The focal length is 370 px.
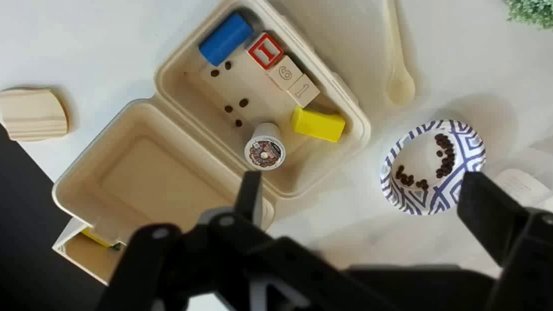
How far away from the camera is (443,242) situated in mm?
611

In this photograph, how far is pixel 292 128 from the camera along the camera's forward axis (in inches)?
18.51

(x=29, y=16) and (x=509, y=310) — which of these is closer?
(x=509, y=310)

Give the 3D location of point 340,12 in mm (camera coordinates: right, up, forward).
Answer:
(76, 171, 434)

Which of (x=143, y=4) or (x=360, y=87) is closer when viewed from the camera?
(x=143, y=4)

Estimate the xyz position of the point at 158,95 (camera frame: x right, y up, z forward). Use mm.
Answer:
(-129, 66, 407)

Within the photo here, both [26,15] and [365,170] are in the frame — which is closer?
[26,15]

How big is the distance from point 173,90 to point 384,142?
29.3 cm

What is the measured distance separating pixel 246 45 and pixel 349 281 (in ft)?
1.31

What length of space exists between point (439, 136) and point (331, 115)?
17.1 cm

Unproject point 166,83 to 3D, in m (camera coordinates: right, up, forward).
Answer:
(-0.124, 0.081, 0.416)

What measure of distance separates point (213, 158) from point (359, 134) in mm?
186

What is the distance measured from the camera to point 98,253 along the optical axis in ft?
1.63

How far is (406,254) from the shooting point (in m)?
0.61

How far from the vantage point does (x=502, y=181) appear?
562 mm

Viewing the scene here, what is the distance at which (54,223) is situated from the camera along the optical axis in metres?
1.01

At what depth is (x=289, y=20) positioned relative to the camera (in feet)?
1.42

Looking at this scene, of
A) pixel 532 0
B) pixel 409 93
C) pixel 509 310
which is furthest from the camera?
pixel 409 93

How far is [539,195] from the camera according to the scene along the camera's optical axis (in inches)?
22.80

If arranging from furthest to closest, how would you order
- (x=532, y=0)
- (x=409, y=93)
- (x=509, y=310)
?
1. (x=409, y=93)
2. (x=532, y=0)
3. (x=509, y=310)

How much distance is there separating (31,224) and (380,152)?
95.0 centimetres

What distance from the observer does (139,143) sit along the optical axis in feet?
1.46

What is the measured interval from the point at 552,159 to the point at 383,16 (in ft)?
1.20
